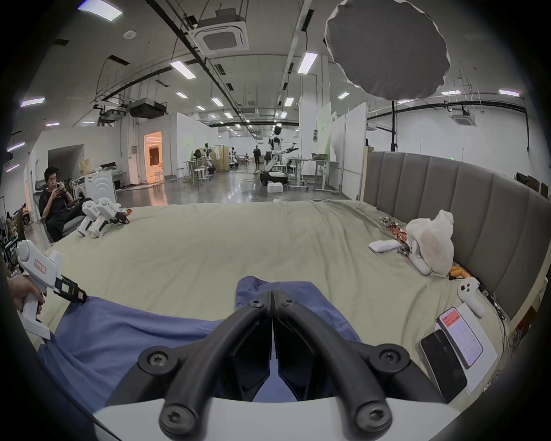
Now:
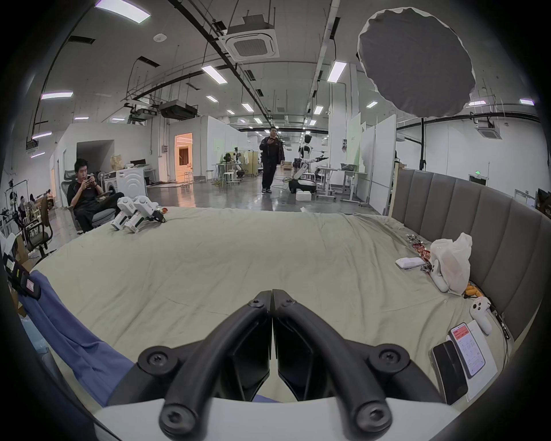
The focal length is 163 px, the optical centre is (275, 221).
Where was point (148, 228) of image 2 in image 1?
[111, 231]
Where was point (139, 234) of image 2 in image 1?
[103, 238]
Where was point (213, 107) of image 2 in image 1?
[183, 103]
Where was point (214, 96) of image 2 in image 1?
[184, 92]
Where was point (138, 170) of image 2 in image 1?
[106, 173]
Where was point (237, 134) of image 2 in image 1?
[207, 130]
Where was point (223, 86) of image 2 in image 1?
[192, 81]
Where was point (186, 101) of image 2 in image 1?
[154, 99]
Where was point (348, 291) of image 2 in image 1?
[315, 282]
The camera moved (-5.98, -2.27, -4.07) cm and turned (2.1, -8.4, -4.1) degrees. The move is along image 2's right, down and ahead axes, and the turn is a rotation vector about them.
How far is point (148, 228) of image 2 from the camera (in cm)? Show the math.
Same point in image 1: (111, 231)
Lens distortion: too large to triangulate
Depth ≈ 68.6 cm
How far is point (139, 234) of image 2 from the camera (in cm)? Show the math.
Same point in image 1: (103, 238)
Lens distortion: too large to triangulate
Depth ≈ 61.7 cm
